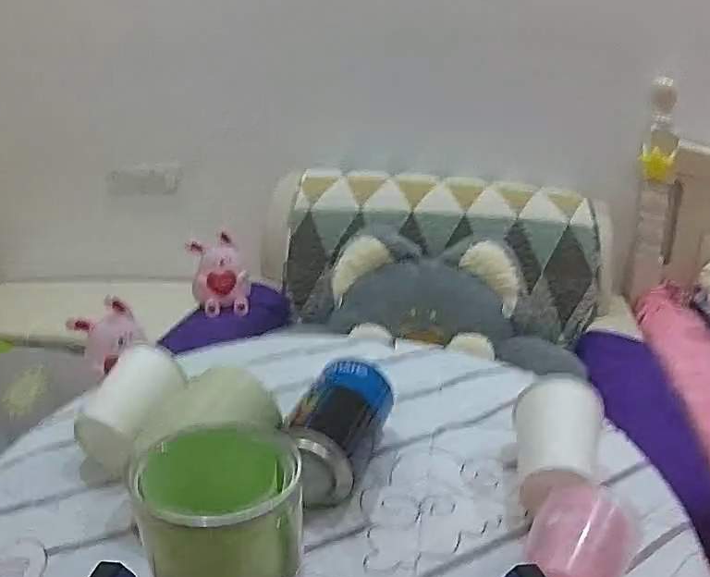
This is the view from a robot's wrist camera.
Prompt: Need depth of point 361,232 from the camera.
Response: 45.4 inches

Prompt: At which pixel can you see a pale green cup, and how far away, in inches?
Response: 227,398, 14.6 inches

Prompt: How far away does point 543,182 sit from the point where this was shot?
Response: 48.8 inches

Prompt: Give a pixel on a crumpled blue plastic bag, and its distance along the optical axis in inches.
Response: I can't see the crumpled blue plastic bag here.

Prompt: At which pixel can you see a small pink cup, and how far away, in inches?
Response: 581,541, 10.2 inches

